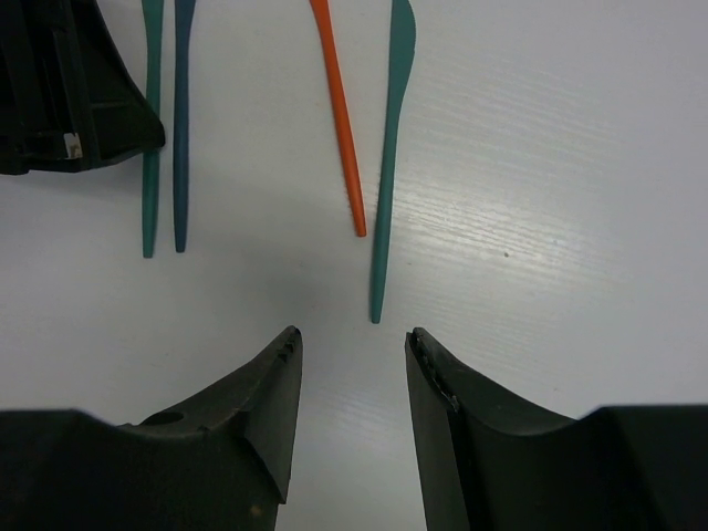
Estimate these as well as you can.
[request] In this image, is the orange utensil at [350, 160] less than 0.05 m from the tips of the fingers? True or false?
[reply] False.
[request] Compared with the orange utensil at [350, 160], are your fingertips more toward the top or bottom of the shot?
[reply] Bottom.
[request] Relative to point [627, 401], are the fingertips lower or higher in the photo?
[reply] Higher.
